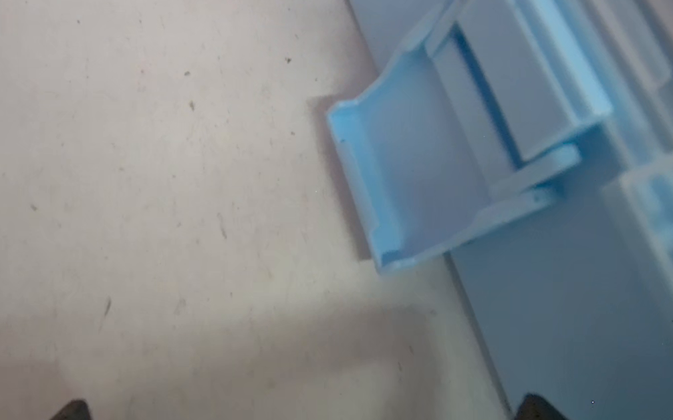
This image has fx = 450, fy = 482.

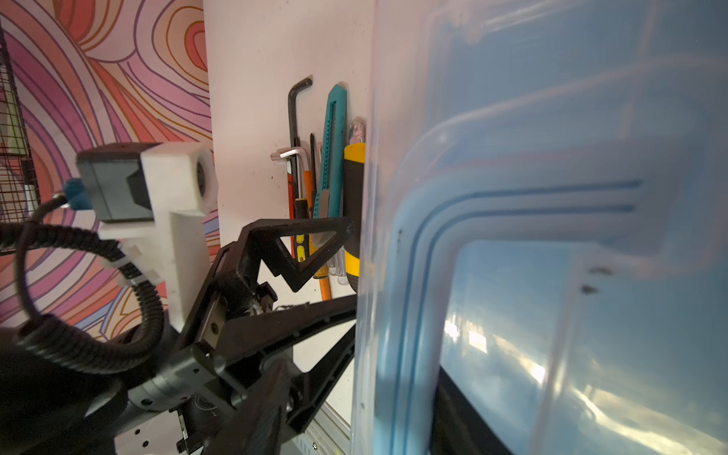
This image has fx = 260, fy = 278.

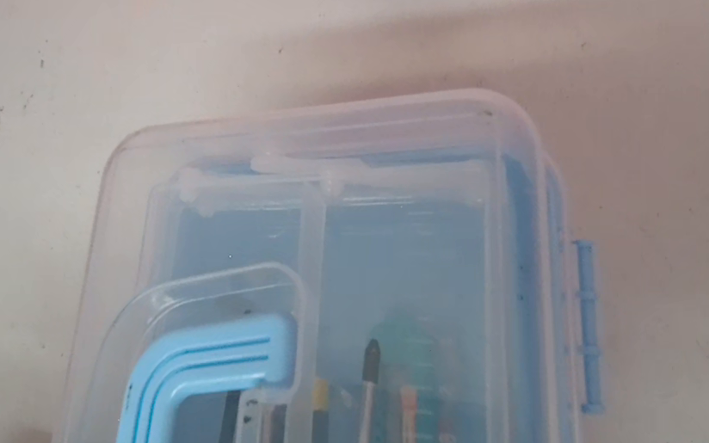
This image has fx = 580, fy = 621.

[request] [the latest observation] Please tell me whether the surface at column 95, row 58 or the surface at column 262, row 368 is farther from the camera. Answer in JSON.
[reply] {"estimate": "surface at column 95, row 58"}
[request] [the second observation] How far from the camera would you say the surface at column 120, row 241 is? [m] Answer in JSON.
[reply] {"estimate_m": 0.128}
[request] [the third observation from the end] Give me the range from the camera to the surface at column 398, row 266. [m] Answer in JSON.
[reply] {"estimate_m": 0.124}
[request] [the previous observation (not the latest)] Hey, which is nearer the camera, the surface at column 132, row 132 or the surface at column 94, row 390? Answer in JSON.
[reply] {"estimate": "surface at column 94, row 390"}
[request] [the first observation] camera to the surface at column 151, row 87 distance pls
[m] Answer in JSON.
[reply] {"estimate_m": 0.130}
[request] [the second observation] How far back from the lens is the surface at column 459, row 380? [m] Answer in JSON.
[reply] {"estimate_m": 0.202}
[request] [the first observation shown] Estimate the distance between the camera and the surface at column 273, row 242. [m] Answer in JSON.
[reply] {"estimate_m": 0.128}
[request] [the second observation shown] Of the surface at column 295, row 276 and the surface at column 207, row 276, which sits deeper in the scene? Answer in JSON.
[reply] {"estimate": "surface at column 295, row 276"}
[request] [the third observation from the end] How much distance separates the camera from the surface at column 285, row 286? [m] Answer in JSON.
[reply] {"estimate_m": 0.126}
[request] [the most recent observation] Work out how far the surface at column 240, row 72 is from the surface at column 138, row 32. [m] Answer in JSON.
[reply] {"estimate_m": 0.094}
